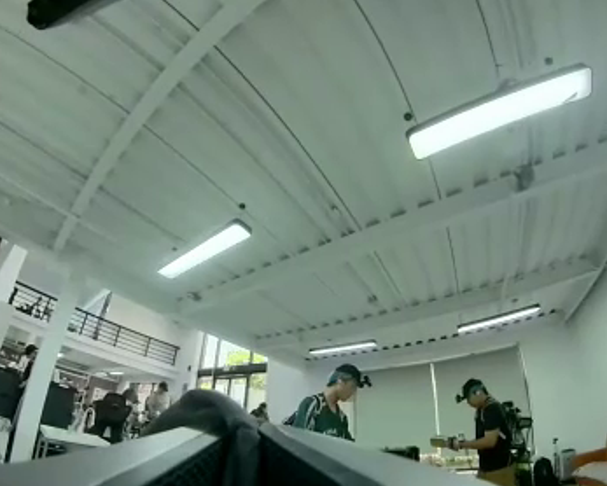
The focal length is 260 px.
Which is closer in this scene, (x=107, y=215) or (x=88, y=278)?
(x=107, y=215)

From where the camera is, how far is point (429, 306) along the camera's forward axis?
11.490ft

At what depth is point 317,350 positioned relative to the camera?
4.369 metres

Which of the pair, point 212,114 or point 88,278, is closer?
point 212,114

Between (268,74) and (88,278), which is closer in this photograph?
(268,74)

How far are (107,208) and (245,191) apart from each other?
132.5 centimetres

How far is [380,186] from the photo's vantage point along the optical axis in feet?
6.795

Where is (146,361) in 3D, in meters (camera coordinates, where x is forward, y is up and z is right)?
(4.451, -2.402, -3.225)

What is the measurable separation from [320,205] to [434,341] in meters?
3.766

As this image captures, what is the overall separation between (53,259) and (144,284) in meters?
1.213

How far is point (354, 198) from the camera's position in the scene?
2.161 m

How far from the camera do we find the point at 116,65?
120.1 cm

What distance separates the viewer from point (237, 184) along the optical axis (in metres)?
1.997

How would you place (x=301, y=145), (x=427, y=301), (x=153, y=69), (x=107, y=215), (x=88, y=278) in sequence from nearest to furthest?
(x=153, y=69)
(x=301, y=145)
(x=107, y=215)
(x=88, y=278)
(x=427, y=301)

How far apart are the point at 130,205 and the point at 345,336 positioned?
3.439 meters

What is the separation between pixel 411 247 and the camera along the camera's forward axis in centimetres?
263.6

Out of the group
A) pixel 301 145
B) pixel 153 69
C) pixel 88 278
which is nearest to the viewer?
pixel 153 69

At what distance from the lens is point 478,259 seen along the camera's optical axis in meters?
2.789

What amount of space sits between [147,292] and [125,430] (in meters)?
2.158

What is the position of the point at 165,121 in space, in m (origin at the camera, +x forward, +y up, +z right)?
(1.536, 0.828, -0.854)

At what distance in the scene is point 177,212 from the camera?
2.164 meters

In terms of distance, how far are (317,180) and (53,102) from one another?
1.964 meters

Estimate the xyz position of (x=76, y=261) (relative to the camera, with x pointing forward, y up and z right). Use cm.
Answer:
(234.7, -11.2, -258.4)
